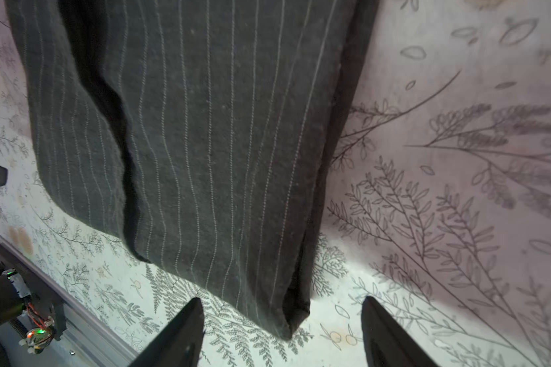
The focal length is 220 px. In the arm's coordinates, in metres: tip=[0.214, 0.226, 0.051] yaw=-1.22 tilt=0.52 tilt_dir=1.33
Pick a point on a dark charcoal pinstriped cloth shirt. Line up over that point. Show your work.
Dark charcoal pinstriped cloth shirt: pixel (188, 122)
Where the gripper would land: (303, 273)
Offset right in the image ≈ -0.047 m
Offset up in the image ≈ 0.075 m
Image right, in the arm's axes = (cos(yaw), sin(yaw)) = (cos(-1.22), sin(-1.22)) = (0.344, -0.939)
Image up, in the arm's axes = (-sin(yaw), cos(yaw)) = (0.939, 0.344)
Move = offset right × image right + offset up × image up = -0.047 × (0.344, -0.939) + 0.075 × (0.939, 0.344) = (0.054, 0.070) m
Goal = tip + move = (0.214, 0.226) + (0.054, 0.070) = (0.268, 0.296) m
Length of the move = √(0.054² + 0.070²) = 0.088 m
Lined up before the move (within 0.02 m)? 0.088 ≥ 0.02, so no
